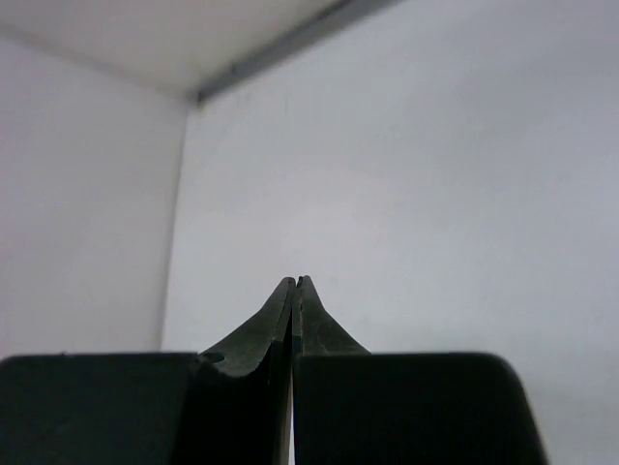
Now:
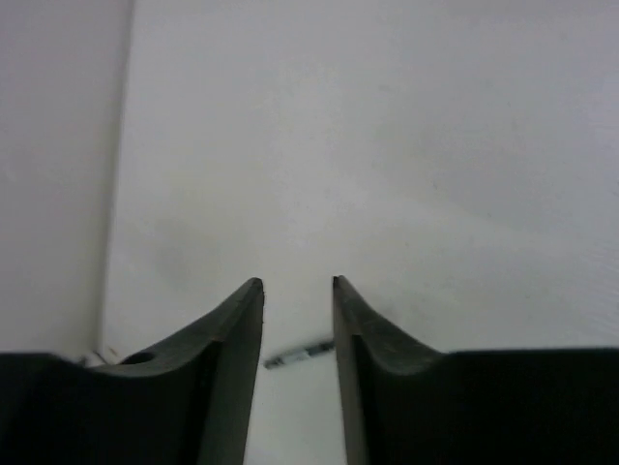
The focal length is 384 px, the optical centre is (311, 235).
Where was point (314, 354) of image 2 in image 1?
out of view
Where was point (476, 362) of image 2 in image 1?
on the gripper
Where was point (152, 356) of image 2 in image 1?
on the gripper
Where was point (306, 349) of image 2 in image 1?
out of view
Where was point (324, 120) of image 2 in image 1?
hidden
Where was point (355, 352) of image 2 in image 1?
on the gripper
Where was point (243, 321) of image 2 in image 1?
on the gripper
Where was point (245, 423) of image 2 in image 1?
on the gripper
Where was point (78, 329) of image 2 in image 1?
out of view
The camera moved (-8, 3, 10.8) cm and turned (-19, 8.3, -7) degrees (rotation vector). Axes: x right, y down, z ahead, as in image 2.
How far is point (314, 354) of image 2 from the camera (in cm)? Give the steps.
Same point in image 1: out of view, so can't triangulate
Depth by eye ≈ 30.9 cm
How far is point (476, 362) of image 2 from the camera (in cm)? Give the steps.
Same point in image 1: it moves with the camera, so can't triangulate
Depth by eye ≈ 3.3 cm
